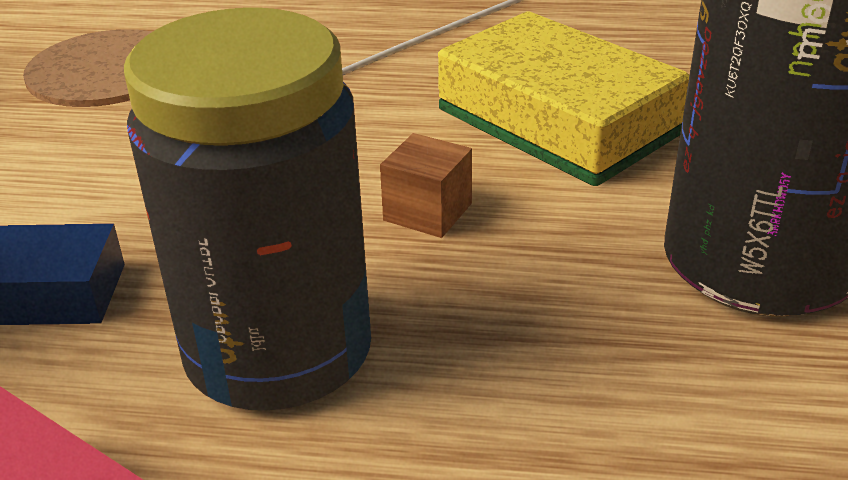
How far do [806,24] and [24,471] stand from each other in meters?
0.264

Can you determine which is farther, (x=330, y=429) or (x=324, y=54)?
(x=330, y=429)

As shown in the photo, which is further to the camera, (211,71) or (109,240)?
(109,240)

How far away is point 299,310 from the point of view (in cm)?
30.7

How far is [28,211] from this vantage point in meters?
0.437

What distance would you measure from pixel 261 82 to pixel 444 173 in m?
0.143

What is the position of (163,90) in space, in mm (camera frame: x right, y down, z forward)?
(-71, -41, 267)

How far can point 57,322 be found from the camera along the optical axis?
37.5 cm

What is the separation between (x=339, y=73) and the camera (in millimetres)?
287

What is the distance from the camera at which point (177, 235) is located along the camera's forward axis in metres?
0.292

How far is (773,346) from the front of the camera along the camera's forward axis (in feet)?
1.170

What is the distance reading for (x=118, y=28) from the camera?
0.590 metres

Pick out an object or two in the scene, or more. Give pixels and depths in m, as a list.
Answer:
- sponge (563, 95): 0.442 m
- coaster (83, 69): 0.539 m

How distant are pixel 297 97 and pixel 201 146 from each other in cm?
3.0

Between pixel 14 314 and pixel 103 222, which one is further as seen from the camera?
pixel 103 222

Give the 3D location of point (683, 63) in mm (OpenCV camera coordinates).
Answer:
(142, -97, 537)

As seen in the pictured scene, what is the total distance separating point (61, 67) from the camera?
21.31 inches

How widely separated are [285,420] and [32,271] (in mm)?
117
